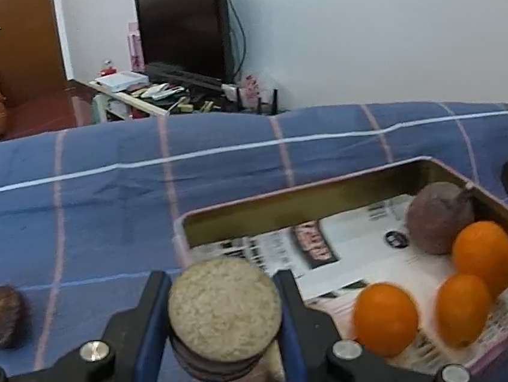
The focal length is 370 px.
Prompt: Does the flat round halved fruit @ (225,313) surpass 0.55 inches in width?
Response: Yes

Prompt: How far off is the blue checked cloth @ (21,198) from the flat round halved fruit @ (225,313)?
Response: Around 9.3 inches

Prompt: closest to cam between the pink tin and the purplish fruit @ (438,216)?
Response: The purplish fruit

